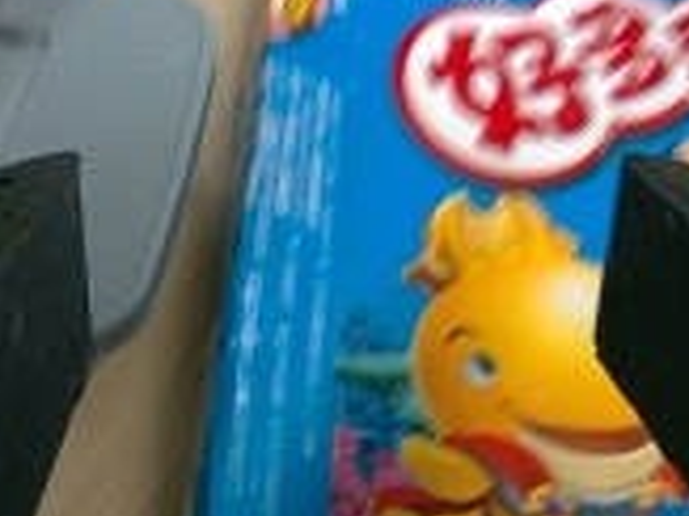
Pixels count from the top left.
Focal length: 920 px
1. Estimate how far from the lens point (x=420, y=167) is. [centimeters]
16.3 cm.
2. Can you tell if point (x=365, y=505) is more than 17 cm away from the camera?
No.
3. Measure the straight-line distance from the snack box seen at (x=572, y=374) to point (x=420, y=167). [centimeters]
4.4 cm.
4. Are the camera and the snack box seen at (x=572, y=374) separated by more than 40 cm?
No.
